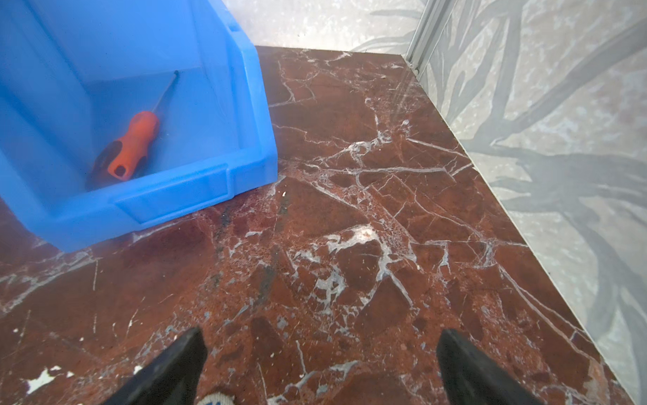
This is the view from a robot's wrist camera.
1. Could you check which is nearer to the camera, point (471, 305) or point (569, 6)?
point (471, 305)
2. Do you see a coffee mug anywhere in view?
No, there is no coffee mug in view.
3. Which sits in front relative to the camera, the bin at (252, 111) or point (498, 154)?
bin at (252, 111)
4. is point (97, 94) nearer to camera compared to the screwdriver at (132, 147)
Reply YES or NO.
NO
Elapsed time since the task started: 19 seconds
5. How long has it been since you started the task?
It has been 19 seconds since I started the task.
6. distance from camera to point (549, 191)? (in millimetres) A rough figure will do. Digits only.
292
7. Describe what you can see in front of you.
A blue plastic bin holding a screwdriver with an orange-red and black handle sits on a dark reddish-brown, marble-patterned surface. Behind and to the right are pale panels with a grey branch-like pattern. Two dark, blurry gripper fingers show at the bottom edge.
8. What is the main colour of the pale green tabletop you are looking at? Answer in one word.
Brown
